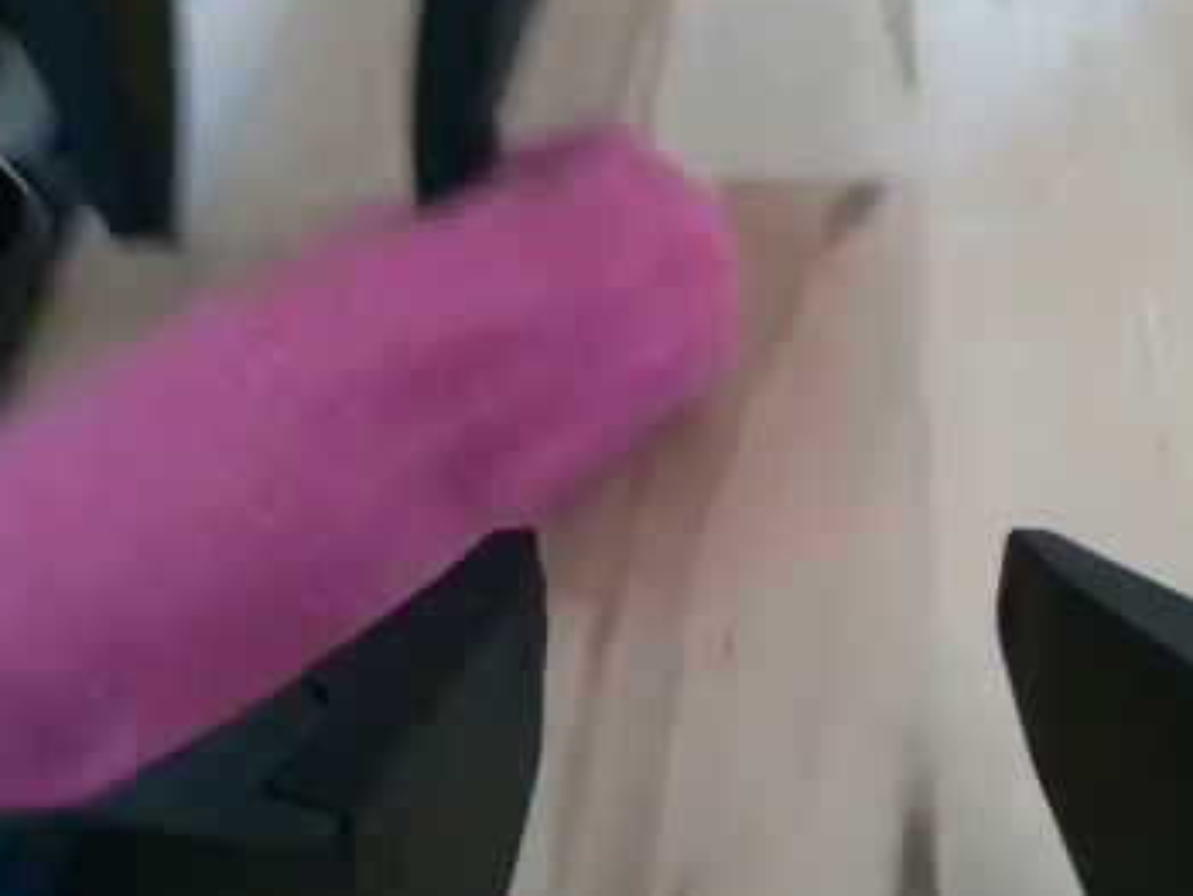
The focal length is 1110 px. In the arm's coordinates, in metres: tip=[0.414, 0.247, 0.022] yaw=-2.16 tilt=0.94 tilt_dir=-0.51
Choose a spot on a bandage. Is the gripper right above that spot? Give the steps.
Bandage: at (258, 494)
Going straight down, the gripper lands at: (796, 698)
Offset right in the image ≈ -0.053 m
Offset up in the image ≈ 0.010 m
Image right, in the arm's axes = (cos(yaw), sin(yaw)) = (cos(-2.16), sin(-2.16)) = (-0.556, -0.831)
Image up, in the arm's axes = (-sin(yaw), cos(yaw)) = (0.831, -0.556)
Move = offset right × image right + offset up × image up = -0.053 × (-0.556, -0.831) + 0.010 × (0.831, -0.556) = (0.038, 0.038) m
Goal = tip + move = (0.414, 0.247) + (0.038, 0.038) = (0.452, 0.285) m
Length of the move = √(0.038² + 0.038²) = 0.054 m
Lined up (within 0.02 m)? 0.054 ≥ 0.02, so no
